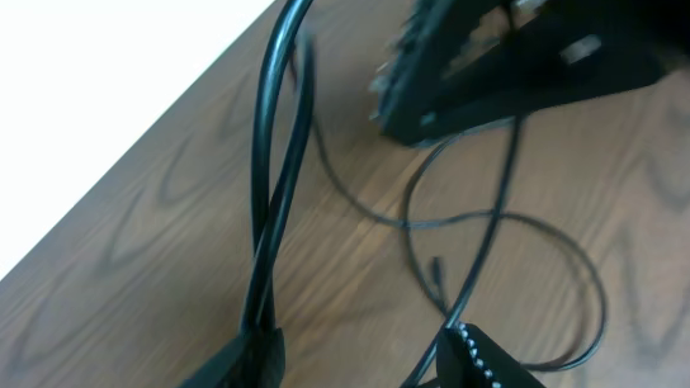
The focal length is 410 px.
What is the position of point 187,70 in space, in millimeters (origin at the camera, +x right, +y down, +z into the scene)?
(-210, -164, 559)

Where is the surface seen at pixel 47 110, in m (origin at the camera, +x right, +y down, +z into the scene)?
(-0.308, -0.086, 0.437)

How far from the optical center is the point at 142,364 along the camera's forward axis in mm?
373

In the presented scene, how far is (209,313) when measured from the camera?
386mm

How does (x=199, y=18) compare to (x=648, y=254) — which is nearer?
(x=648, y=254)

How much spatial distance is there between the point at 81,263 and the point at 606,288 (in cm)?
51.0

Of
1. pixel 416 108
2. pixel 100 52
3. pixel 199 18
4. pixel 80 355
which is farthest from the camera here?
pixel 199 18

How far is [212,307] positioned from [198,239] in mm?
79

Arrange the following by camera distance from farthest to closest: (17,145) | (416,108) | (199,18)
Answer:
(199,18) → (17,145) → (416,108)

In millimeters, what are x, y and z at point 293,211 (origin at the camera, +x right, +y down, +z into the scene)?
(-52, 18, 428)

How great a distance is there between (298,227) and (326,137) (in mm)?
115

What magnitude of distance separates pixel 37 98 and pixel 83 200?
0.12m

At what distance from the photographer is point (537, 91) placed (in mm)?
117

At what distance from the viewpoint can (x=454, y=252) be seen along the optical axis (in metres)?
0.37

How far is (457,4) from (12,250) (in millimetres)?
537

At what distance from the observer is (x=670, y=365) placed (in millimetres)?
292

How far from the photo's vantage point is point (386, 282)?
14.52 inches

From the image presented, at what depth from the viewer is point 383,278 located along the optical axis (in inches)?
14.62

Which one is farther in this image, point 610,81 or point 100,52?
point 100,52

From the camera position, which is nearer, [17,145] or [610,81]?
[610,81]

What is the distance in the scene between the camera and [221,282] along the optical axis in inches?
15.78

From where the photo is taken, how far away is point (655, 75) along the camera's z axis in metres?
0.10

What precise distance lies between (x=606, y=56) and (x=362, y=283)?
299 millimetres
